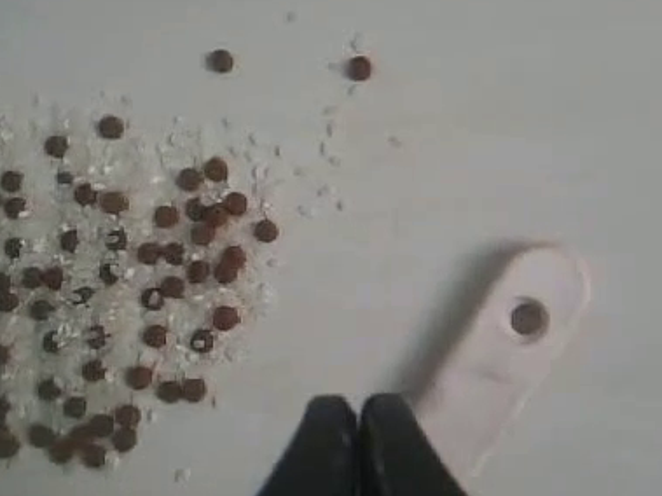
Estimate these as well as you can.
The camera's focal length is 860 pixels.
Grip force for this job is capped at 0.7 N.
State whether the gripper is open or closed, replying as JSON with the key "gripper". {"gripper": "closed"}
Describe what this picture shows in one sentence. Small round reddish-brown pieces are scattered among pale, rice-like grains on a light surface, next to a pale pinkish object with a round hole near its rounded end, with dark gripper fingers at the bottom edge.
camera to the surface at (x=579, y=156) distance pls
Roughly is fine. Around 26 centimetres.
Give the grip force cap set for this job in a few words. 0.7 N
